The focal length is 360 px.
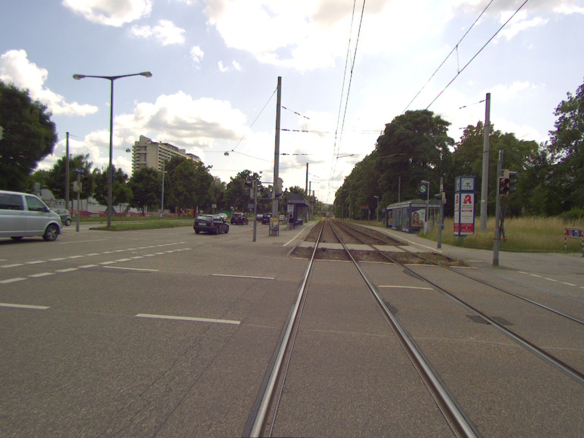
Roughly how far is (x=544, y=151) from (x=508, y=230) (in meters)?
48.3

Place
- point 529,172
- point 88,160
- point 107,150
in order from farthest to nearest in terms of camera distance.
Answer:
point 529,172 → point 88,160 → point 107,150

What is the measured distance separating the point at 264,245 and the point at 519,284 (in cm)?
983

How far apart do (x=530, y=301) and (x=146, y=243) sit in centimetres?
1291

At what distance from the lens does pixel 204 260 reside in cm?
1037

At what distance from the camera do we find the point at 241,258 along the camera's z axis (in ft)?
37.0

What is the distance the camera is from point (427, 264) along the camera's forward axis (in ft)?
38.5

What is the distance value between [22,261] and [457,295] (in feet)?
33.2

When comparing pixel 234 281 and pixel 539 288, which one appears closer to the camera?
pixel 234 281

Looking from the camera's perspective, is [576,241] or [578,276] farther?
[576,241]

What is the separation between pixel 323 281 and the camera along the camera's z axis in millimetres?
8081

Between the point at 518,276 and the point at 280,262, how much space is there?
21.2 feet

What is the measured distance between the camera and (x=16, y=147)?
29873mm

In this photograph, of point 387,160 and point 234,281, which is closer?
point 234,281

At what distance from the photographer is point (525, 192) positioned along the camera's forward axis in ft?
185

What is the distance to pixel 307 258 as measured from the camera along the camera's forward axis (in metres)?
12.1

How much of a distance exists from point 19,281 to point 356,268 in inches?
316

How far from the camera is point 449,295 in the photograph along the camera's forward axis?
7.12m

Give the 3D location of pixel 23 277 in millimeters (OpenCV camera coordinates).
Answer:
(-5291, 1106, 6864)

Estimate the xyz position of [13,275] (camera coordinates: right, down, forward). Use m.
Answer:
(-5.60, 1.09, 6.98)

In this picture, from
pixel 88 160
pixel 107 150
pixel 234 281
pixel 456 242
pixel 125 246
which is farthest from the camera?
pixel 88 160

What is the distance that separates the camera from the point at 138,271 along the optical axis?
8.15m

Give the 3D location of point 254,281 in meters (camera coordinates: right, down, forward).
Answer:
(-0.80, 1.30, 7.70)
